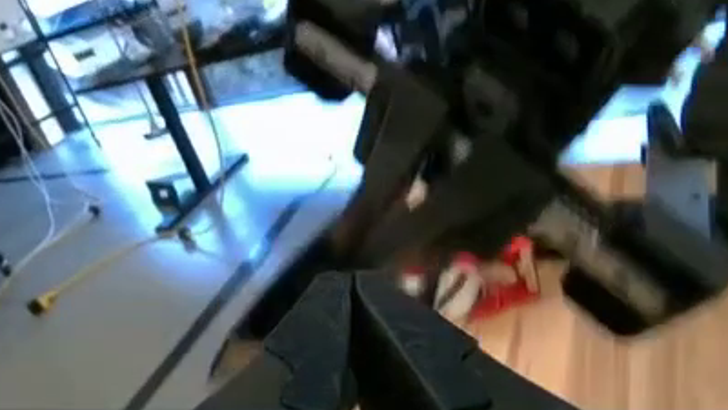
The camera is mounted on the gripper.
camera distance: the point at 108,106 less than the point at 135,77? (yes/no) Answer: No.
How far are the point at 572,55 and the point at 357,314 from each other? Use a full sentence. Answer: The direct distance between the point at 572,55 and the point at 357,314 works out to 14 cm.
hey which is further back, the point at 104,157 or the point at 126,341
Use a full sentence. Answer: Seen from the camera, of the point at 104,157 and the point at 126,341 the further one is the point at 104,157.
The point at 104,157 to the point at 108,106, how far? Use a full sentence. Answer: Measured point to point, the point at 104,157 and the point at 108,106 are 44 cm apart.
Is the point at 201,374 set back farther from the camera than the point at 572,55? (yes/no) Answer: Yes.
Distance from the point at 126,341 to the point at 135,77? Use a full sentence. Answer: The point at 135,77 and the point at 126,341 sit about 104 cm from each other.
